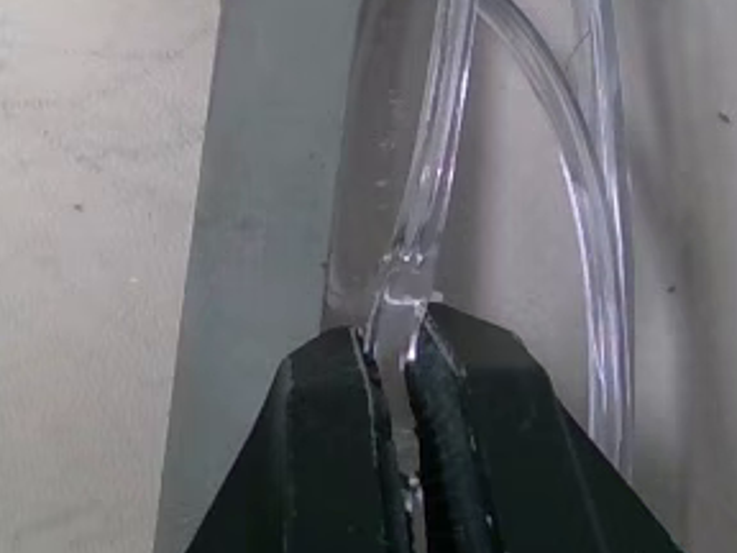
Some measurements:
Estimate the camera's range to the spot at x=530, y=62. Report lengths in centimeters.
about 12.3cm

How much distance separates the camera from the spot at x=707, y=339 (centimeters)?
about 12.1cm

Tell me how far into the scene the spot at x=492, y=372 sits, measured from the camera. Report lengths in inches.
about 3.2in

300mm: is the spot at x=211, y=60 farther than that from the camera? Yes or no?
no

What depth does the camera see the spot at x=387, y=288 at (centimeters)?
about 11.3cm

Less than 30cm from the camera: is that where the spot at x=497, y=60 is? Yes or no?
yes

